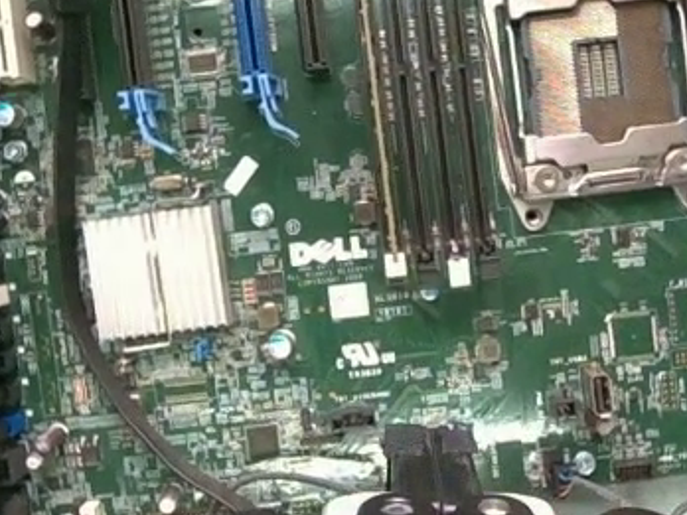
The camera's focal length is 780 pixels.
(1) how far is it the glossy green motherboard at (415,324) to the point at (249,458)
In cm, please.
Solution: Around 7.5 cm, point to point.
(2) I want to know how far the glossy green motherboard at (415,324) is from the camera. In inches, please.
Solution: About 10.7 in from the camera.
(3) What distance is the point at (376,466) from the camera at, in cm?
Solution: Depth: 27.6 cm.
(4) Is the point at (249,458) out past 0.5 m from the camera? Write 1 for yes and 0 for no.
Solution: 0
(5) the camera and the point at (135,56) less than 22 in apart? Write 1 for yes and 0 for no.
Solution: 1
